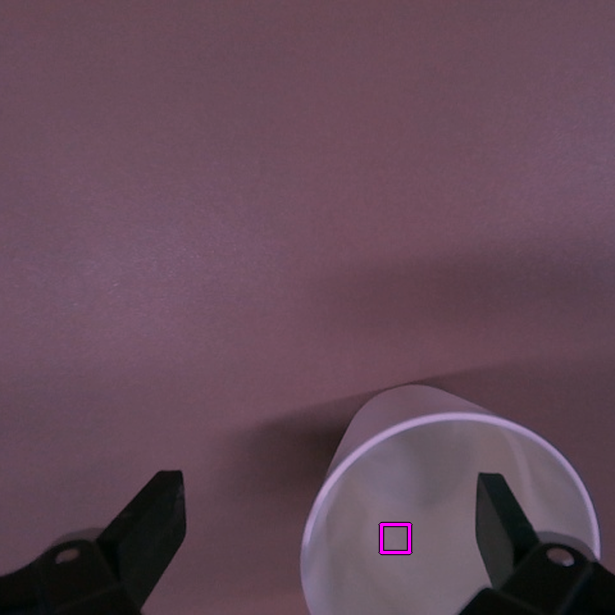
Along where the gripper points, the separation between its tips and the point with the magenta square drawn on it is one inch.
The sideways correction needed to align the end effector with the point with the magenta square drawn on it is one inch right.
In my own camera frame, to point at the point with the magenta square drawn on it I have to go down.
